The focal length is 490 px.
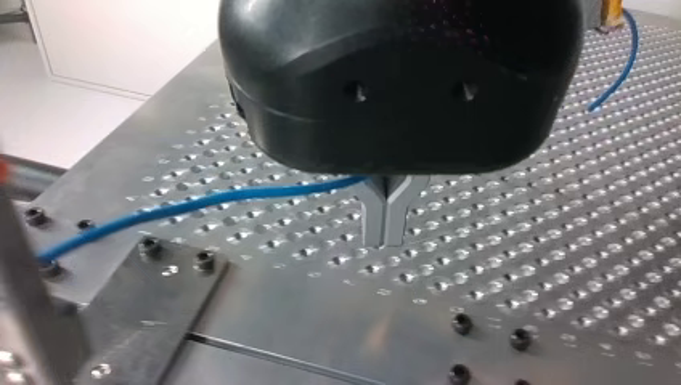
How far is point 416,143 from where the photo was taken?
0.089m

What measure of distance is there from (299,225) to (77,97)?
64.15 inches

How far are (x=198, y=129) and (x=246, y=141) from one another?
3.8cm

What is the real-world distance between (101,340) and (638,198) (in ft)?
1.207

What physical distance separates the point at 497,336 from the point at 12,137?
1.608 m

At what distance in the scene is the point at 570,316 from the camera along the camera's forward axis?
0.272 m

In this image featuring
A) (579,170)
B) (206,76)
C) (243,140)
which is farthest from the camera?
(206,76)

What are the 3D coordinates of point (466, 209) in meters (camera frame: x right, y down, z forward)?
(0.083, 0.004, 0.333)

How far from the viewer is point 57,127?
1.498 m

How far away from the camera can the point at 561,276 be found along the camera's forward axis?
297mm

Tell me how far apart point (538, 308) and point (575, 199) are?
12.0 cm

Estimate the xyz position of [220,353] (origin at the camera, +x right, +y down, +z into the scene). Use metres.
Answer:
(-0.058, 0.070, 0.228)

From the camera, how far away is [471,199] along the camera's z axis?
34.1 cm

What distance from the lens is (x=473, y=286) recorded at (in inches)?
11.04

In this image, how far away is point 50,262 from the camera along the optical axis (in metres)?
0.254

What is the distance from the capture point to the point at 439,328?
25.5 centimetres

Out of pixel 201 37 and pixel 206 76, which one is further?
pixel 201 37

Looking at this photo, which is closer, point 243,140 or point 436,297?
point 436,297

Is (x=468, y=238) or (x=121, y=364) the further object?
(x=468, y=238)

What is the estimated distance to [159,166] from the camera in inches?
12.90

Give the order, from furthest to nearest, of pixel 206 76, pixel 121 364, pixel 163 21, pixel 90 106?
pixel 90 106 > pixel 163 21 > pixel 206 76 > pixel 121 364

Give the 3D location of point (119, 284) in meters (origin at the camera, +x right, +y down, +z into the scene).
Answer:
(-0.113, 0.041, 0.246)

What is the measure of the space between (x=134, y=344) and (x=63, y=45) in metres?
1.695
